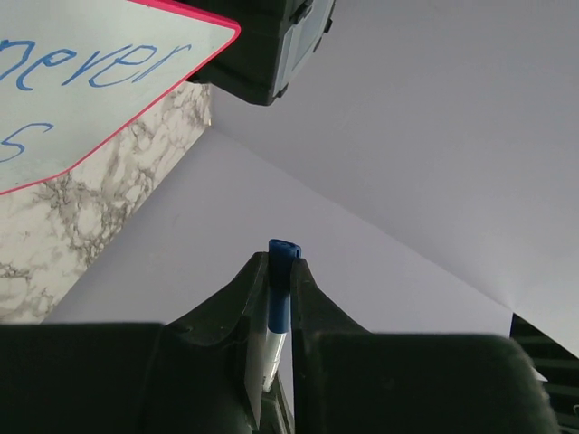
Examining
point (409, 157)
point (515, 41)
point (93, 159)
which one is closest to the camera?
point (515, 41)

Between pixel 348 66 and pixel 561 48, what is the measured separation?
28.1 cm

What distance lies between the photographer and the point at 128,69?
0.262 m

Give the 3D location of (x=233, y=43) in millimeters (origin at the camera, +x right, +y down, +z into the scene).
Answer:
(-60, -184, 365)

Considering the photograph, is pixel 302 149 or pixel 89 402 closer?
pixel 89 402

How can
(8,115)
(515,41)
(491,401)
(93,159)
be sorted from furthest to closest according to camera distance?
(93,159)
(515,41)
(8,115)
(491,401)

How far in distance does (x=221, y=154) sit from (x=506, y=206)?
65.4 cm

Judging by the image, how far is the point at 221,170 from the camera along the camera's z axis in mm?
901

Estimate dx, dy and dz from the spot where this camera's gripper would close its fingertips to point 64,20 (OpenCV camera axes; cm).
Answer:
(-10.4, -11.6, 2.0)

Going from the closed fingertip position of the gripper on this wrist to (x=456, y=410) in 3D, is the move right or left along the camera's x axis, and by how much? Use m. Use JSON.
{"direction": "right", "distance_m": 0.020}

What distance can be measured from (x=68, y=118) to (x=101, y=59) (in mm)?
86

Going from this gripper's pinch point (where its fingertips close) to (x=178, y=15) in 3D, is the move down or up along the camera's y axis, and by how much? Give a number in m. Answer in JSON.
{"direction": "up", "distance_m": 0.153}

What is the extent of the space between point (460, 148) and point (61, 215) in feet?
2.152

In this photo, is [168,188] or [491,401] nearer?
[491,401]

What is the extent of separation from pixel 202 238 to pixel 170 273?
0.349 ft

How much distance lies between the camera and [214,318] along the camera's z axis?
0.267 feet

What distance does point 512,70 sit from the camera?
45.9 centimetres

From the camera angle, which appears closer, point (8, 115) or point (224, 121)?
point (8, 115)

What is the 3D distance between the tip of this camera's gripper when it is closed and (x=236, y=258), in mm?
699

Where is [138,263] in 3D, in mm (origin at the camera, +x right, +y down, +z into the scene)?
(-338, 93, 779)

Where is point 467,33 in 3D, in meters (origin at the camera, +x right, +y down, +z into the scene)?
(0.224, -0.240, 0.448)

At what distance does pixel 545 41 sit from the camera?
415 mm

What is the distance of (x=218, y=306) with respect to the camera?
0.089m

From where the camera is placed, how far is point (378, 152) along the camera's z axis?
2.314 ft

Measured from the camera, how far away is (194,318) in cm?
8.2

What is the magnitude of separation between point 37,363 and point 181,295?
79.2 centimetres

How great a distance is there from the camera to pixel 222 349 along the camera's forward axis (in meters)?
0.061
